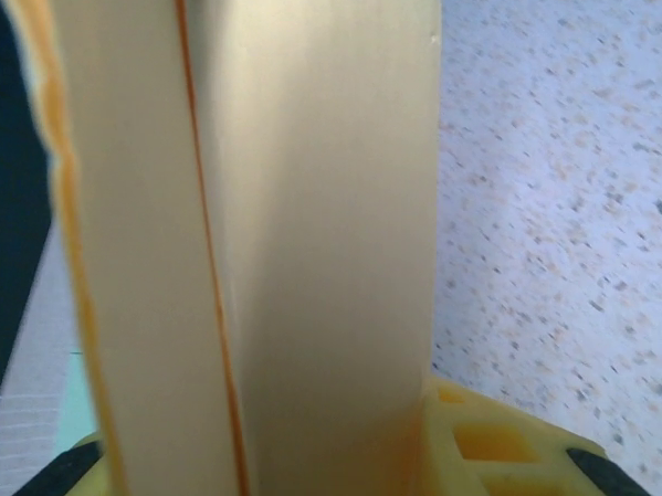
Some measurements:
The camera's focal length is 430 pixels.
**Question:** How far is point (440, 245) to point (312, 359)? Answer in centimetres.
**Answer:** 16.0 cm.

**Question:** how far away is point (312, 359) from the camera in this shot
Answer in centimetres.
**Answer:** 6.8 cm.

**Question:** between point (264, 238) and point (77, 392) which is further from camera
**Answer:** Point (77, 392).

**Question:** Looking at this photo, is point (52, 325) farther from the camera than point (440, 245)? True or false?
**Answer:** True.

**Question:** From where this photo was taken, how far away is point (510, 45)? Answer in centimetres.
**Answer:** 21.8 cm.

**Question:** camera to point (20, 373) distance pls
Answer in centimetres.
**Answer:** 48.8 cm.

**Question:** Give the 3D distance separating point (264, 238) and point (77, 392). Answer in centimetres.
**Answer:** 32.6 cm.

